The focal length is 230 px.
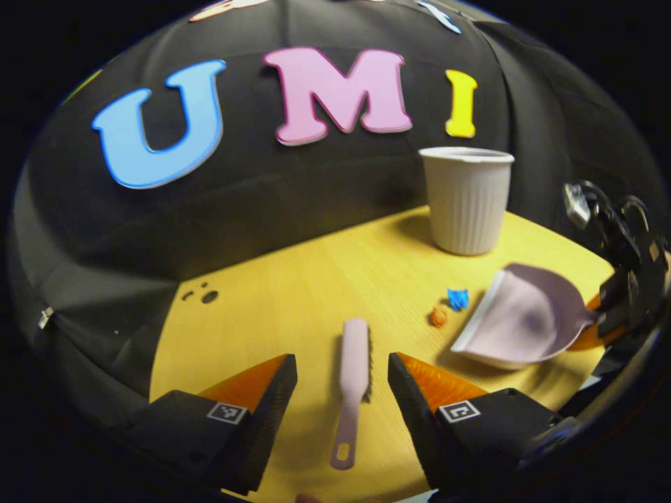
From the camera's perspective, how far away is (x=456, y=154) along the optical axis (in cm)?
48.4

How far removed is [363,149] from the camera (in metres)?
0.50

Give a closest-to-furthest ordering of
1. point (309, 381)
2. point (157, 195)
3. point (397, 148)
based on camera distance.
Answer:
point (309, 381), point (157, 195), point (397, 148)

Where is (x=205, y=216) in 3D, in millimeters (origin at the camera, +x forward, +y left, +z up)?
(466, 310, 96)

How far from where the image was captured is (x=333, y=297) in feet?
1.51

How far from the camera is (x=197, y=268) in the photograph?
1.810 feet

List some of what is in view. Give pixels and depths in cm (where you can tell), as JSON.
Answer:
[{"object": "table", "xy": [307, 279], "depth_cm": 53.3}, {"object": "bin", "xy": [467, 200], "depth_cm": 40.1}, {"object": "broom", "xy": [351, 371]}]

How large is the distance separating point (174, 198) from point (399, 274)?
0.56m

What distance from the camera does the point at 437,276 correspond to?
0.45 metres

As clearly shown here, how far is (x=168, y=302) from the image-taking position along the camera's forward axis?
0.55 m

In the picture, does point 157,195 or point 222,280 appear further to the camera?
point 222,280

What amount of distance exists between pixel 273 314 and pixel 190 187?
1.221 feet

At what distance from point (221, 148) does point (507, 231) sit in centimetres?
79.0

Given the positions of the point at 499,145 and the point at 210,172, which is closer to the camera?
the point at 210,172

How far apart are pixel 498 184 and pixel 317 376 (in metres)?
0.52

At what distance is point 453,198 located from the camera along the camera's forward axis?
1.377 ft

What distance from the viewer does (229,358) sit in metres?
0.34

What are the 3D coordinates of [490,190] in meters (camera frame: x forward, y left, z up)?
(0.359, -0.314, 0.143)
